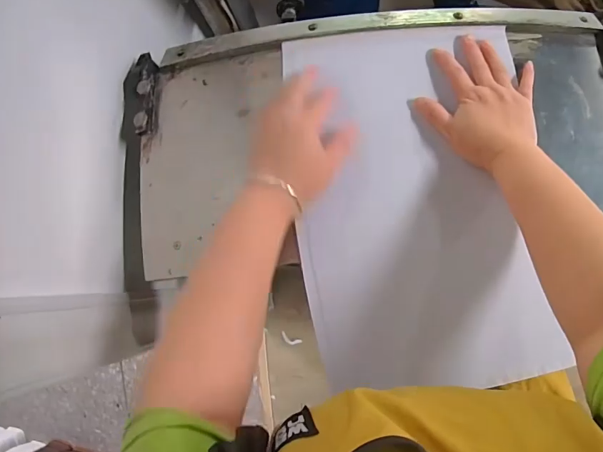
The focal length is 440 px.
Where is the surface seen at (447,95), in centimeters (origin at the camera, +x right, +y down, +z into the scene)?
(15.0, -14.1, 43.7)

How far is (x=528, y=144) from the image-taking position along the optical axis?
358 mm

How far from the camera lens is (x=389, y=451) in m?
0.24

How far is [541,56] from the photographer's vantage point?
0.44 m

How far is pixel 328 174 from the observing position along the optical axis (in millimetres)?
437

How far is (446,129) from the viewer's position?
1.400 ft

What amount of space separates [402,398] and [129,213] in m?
0.43

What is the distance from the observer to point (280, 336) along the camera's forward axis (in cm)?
121.7

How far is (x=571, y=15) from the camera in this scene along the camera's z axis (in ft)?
1.42

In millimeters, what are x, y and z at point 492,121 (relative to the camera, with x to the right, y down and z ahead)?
(186, -107, 400)

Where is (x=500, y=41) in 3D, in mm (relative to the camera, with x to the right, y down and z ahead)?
(219, -222, 445)

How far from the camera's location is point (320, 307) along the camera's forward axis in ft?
1.49

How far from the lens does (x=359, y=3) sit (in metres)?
1.05
